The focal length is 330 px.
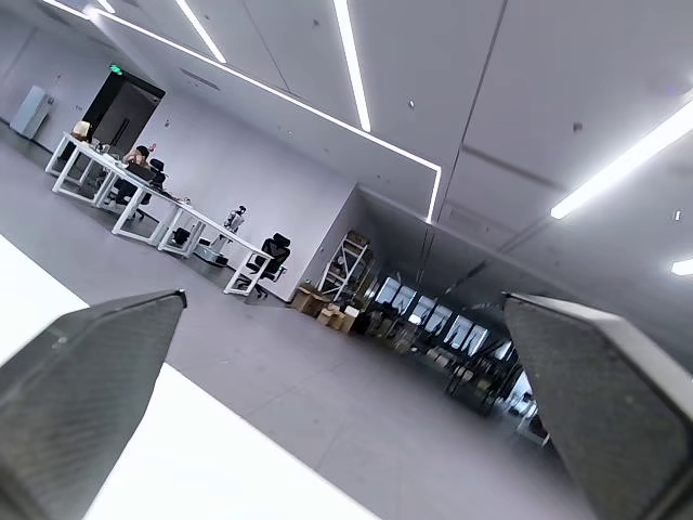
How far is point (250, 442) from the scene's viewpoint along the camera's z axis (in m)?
0.414

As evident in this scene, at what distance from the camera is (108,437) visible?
0.222 ft

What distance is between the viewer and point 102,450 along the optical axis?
6.5 centimetres

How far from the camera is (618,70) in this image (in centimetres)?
157.2

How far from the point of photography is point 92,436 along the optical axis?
2.45 inches

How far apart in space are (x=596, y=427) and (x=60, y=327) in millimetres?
101

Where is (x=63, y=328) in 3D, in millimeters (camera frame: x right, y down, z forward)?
(-51, 9, 59)

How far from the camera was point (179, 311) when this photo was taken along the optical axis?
96mm

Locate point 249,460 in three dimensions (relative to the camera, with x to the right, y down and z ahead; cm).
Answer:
(-11.3, 21.1, 38.7)

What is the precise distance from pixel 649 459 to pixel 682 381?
0.013m

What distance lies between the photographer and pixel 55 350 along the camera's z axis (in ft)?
0.178

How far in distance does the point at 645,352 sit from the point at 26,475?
0.334 feet

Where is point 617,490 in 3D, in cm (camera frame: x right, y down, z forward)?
(4.8, 3.7, 5.8)

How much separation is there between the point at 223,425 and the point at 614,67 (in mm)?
2217

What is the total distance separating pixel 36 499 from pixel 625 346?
0.101 m

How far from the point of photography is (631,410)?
54 mm

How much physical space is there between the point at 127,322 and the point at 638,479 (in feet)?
0.327

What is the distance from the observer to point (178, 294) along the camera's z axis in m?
0.095
